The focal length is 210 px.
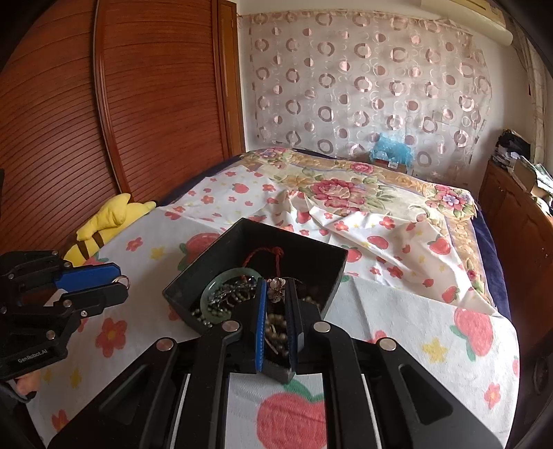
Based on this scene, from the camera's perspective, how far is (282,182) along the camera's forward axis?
1.05 m

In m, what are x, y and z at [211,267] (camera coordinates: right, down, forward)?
(-0.069, 0.037, 0.218)

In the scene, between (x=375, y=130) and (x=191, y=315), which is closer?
(x=191, y=315)

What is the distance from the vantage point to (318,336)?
0.07 meters

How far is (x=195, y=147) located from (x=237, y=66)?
1.36 meters

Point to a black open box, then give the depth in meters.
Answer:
(337, 263), 0.194 meters

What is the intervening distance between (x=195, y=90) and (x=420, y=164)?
1.80 metres

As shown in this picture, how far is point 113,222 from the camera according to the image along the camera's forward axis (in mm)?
481

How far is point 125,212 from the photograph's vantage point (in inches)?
20.21

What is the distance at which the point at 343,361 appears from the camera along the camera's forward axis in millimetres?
60

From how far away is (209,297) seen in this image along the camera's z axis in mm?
208

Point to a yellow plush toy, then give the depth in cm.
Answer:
[107,221], 46.8 cm

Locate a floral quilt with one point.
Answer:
(363,193)

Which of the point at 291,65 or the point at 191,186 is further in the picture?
the point at 291,65

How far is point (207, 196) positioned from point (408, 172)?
5.315 feet

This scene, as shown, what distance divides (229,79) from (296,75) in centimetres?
64.5

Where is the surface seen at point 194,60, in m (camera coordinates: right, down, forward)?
(-0.416, -0.884, 0.764)

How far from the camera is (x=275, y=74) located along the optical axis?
1605mm

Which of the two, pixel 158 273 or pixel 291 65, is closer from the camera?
pixel 158 273

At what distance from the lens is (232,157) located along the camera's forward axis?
124.5 cm
